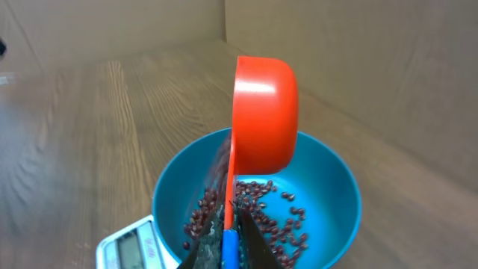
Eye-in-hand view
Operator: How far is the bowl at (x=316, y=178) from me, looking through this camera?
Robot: 24.6 cm
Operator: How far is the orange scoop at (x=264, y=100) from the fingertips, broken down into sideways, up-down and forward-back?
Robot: right by 1.1 cm / up by 4.2 cm / forward by 2.4 cm
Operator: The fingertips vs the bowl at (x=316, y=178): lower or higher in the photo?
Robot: lower
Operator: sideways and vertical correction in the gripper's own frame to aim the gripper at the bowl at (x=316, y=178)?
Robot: right by 7.9 cm / down by 7.2 cm
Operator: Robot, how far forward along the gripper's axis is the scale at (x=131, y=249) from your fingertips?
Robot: 10.5 cm
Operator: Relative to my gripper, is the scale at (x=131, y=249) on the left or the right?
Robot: left
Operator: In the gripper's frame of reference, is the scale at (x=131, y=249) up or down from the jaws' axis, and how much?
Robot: down by 14.3 cm
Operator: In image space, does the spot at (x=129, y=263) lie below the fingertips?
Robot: yes
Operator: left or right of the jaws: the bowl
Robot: right
